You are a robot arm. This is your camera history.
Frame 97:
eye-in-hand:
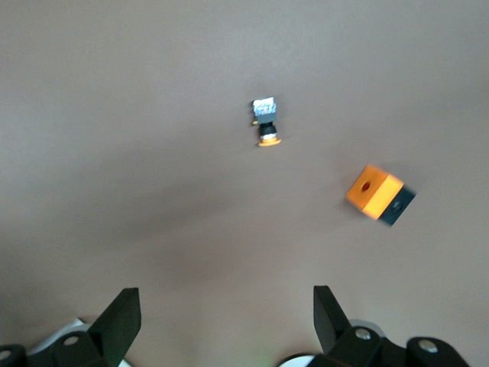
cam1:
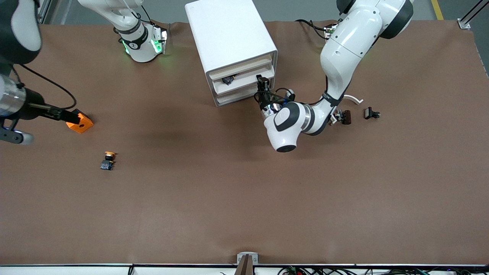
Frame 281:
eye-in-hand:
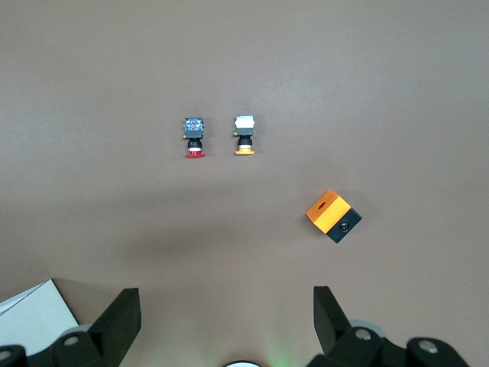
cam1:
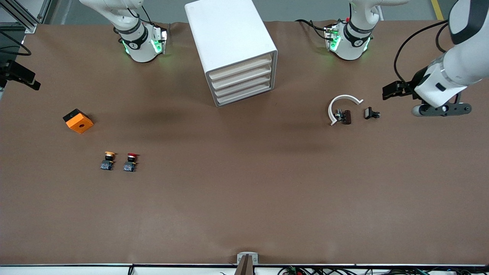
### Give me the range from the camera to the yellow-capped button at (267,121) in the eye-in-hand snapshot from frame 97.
approximately 19.0 inches

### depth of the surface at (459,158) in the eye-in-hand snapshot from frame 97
approximately 21.9 inches

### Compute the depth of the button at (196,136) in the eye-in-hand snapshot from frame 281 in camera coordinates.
approximately 22.9 inches

